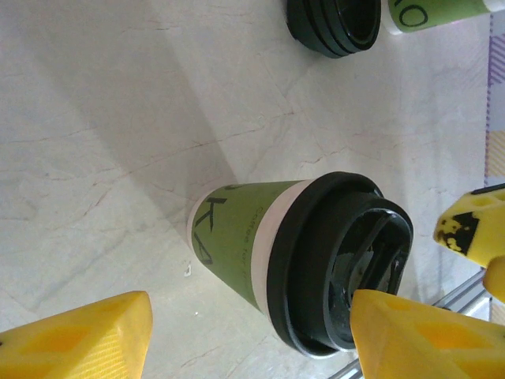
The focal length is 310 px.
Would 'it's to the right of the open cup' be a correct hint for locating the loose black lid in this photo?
no
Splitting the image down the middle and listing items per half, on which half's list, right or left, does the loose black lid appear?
right
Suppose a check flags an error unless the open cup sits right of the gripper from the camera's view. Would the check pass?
yes
